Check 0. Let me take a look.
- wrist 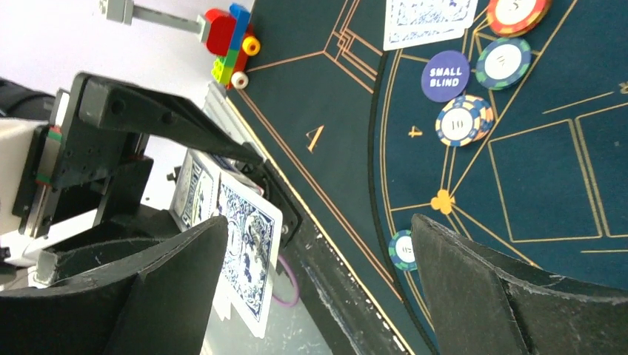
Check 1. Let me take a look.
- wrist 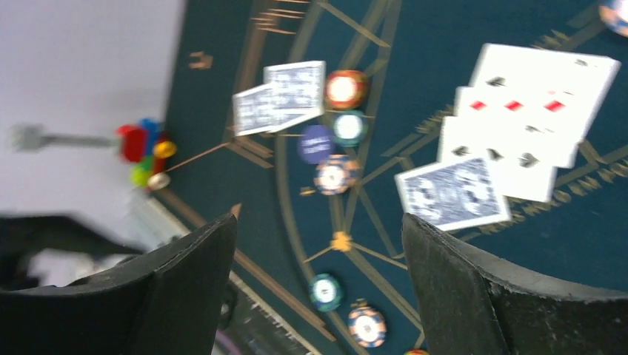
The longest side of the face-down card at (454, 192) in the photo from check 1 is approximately 4 in.
